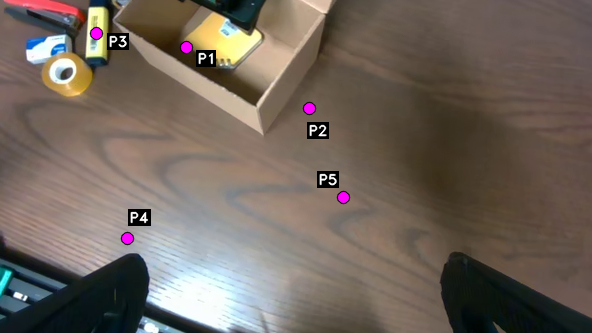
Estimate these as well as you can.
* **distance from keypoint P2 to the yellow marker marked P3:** 31 cm
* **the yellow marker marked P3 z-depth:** 41 cm
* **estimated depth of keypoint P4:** 38 cm
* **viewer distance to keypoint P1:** 43 cm
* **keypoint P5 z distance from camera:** 40 cm
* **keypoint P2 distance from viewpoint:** 42 cm
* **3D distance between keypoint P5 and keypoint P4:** 28 cm
